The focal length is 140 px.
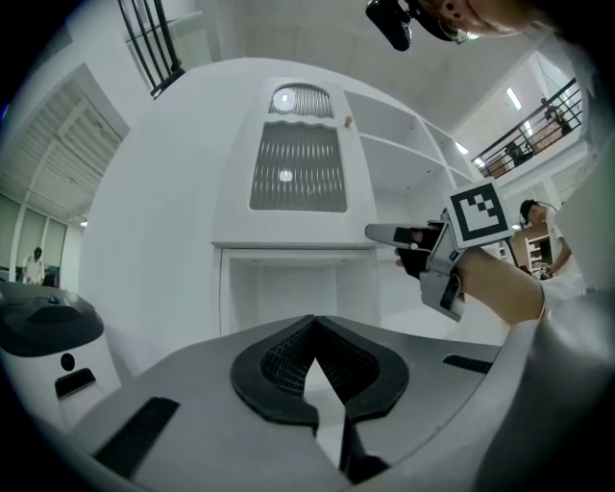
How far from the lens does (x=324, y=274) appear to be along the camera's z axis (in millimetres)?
458

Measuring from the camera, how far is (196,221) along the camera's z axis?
1.456ft

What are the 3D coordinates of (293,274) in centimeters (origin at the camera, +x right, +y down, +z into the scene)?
(-5.5, 9.2, 44.3)

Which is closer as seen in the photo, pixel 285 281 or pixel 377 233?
pixel 377 233

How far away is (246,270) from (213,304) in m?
0.117

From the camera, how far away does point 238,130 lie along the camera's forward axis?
26.1 centimetres

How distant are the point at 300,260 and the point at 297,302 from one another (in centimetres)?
20.5

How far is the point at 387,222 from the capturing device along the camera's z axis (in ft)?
1.863

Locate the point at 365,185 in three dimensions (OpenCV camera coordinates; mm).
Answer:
(111, -121, 275)

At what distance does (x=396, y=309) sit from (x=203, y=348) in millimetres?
615

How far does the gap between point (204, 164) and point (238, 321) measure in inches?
25.20

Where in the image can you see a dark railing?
(538,120)

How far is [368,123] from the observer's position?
0.540m

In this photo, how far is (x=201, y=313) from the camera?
381 mm

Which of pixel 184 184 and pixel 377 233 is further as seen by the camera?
pixel 184 184

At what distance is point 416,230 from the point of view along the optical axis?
161 millimetres

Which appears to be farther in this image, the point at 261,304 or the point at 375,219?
the point at 261,304

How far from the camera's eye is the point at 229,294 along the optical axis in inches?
8.41
